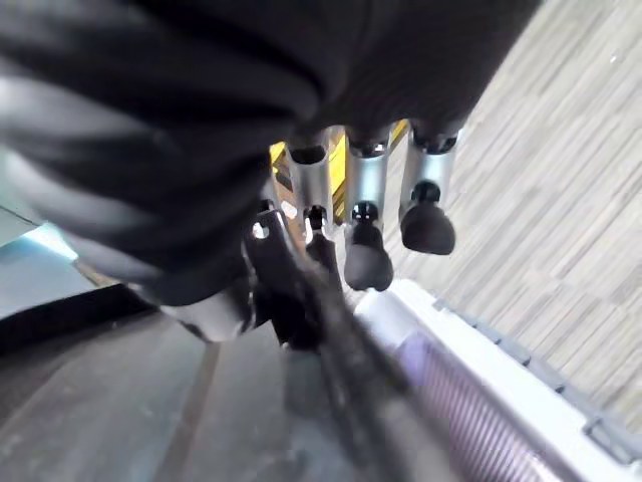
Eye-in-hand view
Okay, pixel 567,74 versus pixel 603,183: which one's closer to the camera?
Pixel 603,183
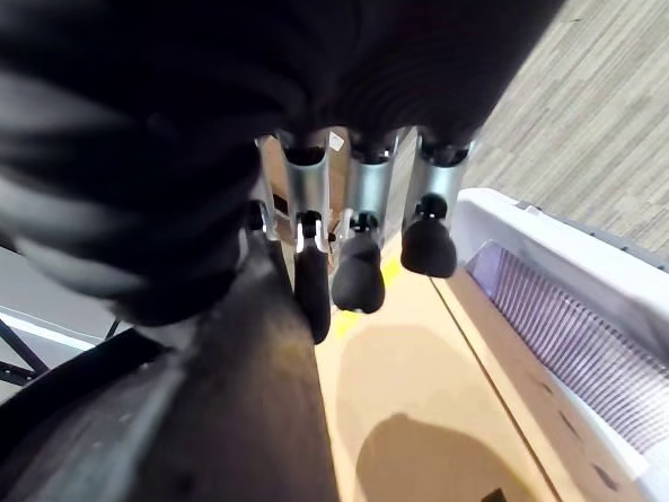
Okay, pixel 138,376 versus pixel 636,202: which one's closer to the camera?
Pixel 138,376
